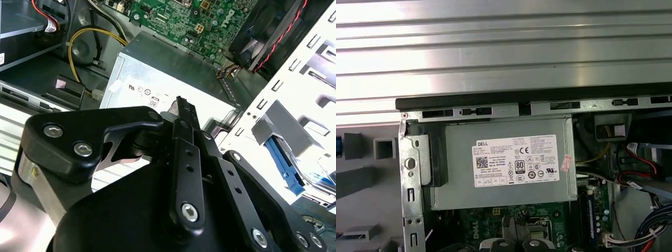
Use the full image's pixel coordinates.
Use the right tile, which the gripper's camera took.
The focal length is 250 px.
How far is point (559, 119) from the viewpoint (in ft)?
0.736

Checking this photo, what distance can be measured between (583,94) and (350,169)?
34.6 cm

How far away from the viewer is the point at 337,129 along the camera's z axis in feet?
1.206

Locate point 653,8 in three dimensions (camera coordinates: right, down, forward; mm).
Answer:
(241, -189, 399)

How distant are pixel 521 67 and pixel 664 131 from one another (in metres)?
0.215

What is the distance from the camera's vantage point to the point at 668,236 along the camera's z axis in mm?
375

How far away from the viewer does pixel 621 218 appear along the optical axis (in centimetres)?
36.5

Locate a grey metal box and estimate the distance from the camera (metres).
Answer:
(505, 165), 0.222 metres

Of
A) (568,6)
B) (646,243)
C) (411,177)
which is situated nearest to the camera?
(411,177)

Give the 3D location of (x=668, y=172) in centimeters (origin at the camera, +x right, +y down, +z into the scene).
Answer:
(19.4, 5.5, 28.9)

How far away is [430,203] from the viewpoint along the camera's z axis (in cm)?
21.7

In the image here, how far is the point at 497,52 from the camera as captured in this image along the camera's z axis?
38.7cm

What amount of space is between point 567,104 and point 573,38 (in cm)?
22.0

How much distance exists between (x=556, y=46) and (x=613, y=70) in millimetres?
97

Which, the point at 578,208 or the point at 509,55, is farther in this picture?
the point at 509,55

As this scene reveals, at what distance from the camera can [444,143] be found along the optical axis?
0.718ft

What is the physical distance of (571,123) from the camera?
0.225 metres

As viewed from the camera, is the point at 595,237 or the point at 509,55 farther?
the point at 509,55
